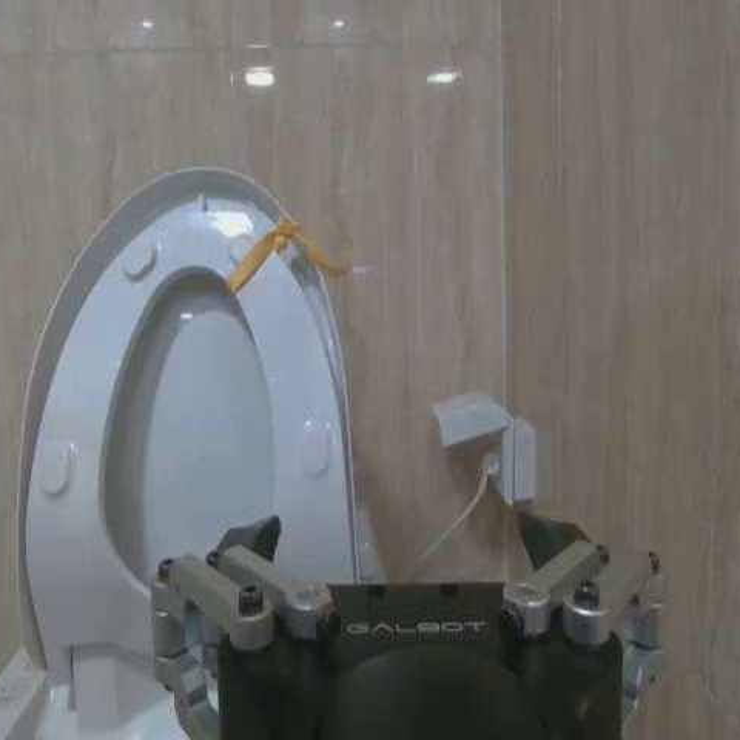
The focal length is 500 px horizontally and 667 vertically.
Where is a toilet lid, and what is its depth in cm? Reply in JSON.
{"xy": [187, 420], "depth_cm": 62.7}
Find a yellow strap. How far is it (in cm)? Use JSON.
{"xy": [276, 239], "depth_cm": 60.3}
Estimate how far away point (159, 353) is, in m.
0.615
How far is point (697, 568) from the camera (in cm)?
43.0
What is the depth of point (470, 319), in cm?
93.7
